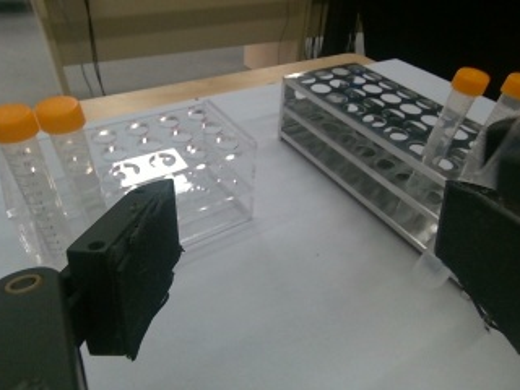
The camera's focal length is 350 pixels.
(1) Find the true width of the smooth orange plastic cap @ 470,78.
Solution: approximately 2.0 centimeters
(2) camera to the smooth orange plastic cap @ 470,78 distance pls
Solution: approximately 23.0 centimeters
